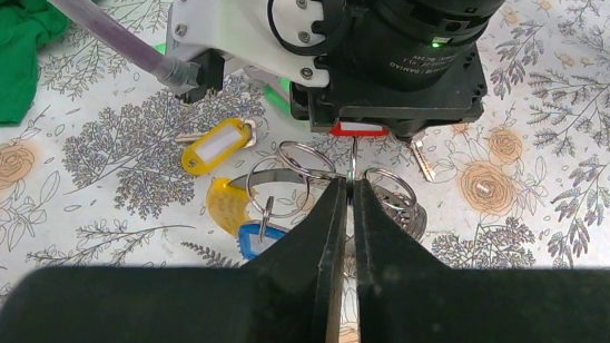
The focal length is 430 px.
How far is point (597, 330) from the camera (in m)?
0.031
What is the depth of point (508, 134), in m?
0.331
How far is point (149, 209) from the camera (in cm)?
26.0
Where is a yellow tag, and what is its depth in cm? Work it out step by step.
Location: (228, 137)
Opposite edges: (184, 169), (246, 124)
Apparent size = sqrt((246 - 184)**2 + (169 - 124)**2) = 77 px
Actual size ~ 4.9 cm
Depth = focal length * actual size / apparent size = 430 * 4.9 / 77 = 27.4 cm
